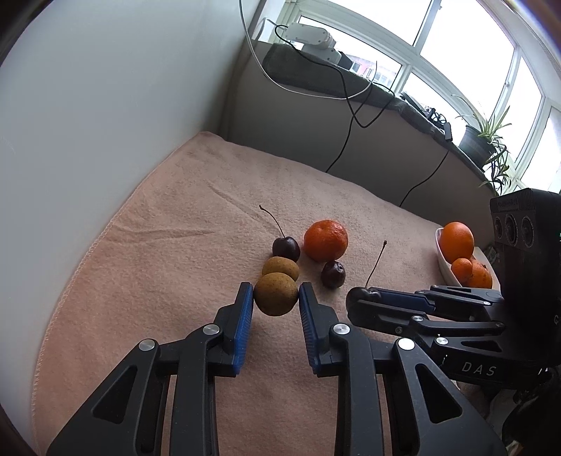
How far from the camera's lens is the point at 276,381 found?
111mm

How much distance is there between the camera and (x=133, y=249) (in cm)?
13.8

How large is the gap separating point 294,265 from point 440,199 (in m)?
0.602

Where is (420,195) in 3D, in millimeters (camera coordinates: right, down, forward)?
(403, -105, 500)

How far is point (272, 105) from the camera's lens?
1.287 feet

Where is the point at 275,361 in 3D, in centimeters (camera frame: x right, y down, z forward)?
(0.0, 8.2, 12.1)

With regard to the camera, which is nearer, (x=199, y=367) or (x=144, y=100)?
(x=199, y=367)

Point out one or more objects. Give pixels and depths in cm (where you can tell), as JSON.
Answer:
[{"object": "white wall", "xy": [87, 122]}, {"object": "tan round fruit", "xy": [275, 294], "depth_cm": 12.1}, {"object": "potted plant", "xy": [485, 137]}, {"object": "white dish", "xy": [442, 266], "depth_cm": 24.9}, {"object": "tangerine", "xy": [325, 240], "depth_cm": 18.3}, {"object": "pink towel", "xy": [157, 245], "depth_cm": 14.9}]

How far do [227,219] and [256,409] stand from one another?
0.158 meters

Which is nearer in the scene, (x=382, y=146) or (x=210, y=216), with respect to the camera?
(x=210, y=216)

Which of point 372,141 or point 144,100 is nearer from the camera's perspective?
point 144,100

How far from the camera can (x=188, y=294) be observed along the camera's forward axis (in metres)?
0.133

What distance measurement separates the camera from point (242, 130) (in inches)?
17.15

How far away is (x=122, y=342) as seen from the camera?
0.299ft

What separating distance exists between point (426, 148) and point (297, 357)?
1.805 feet

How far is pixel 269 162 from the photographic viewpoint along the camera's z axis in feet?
0.999

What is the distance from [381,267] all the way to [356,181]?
321 millimetres

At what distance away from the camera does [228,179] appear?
0.242m
